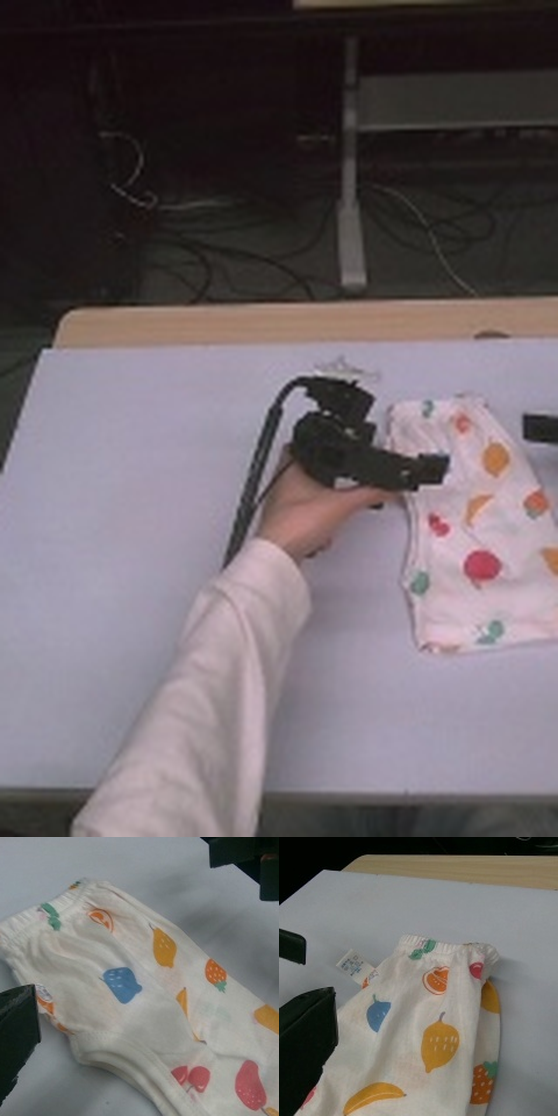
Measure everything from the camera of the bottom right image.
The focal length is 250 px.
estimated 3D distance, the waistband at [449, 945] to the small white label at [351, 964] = 9 centimeters
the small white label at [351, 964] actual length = 3 centimeters
